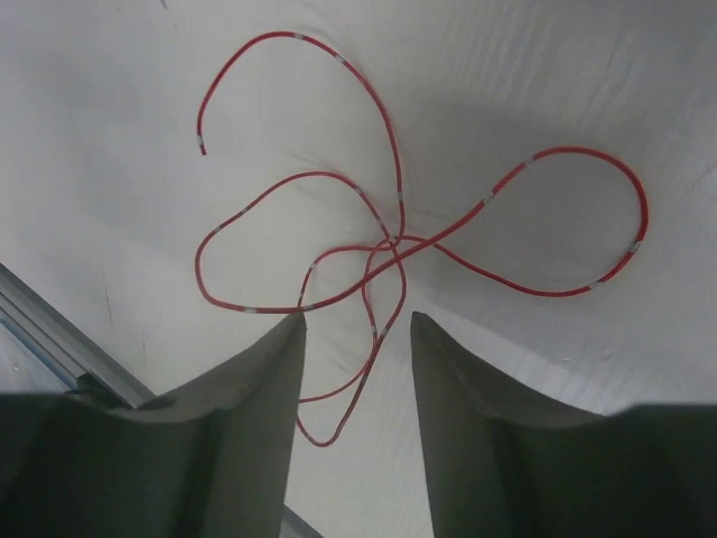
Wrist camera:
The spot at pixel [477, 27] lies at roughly 11.8cm from the camera.
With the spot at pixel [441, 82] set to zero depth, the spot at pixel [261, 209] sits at 5.7cm.
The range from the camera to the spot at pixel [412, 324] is 14.9cm.
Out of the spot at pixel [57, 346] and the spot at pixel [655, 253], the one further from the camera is the spot at pixel [57, 346].
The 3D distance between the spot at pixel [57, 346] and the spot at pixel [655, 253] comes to 45.3cm.
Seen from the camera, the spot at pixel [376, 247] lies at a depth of 16.1cm.
